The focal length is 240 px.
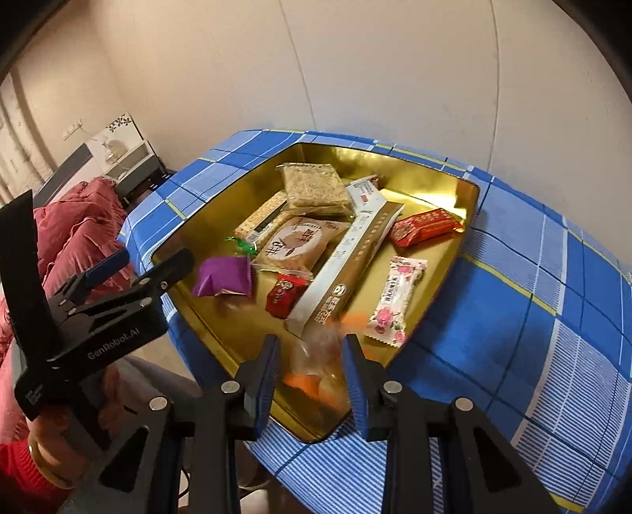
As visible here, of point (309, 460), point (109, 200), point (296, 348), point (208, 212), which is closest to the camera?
point (309, 460)

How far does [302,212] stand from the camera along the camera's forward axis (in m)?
0.26

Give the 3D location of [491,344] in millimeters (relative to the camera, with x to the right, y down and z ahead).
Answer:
(141, 54, 145)

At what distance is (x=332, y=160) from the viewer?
1.015ft

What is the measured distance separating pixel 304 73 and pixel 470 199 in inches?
16.74

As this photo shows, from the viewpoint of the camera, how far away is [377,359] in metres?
0.16

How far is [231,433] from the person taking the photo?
0.192 feet

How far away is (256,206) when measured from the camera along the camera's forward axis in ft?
1.02

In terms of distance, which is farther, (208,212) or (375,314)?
(208,212)

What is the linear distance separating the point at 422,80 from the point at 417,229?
0.884ft

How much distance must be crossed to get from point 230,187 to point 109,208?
1284 millimetres

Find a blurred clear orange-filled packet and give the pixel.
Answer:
(316,356)

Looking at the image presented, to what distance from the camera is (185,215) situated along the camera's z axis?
36.8 centimetres

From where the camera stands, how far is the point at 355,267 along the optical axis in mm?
202

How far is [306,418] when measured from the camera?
0.479 feet

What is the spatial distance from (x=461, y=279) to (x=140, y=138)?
2.75m

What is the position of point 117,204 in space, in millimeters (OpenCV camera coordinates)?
(-1287, -471, 1186)

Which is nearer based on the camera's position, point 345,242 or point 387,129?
point 345,242
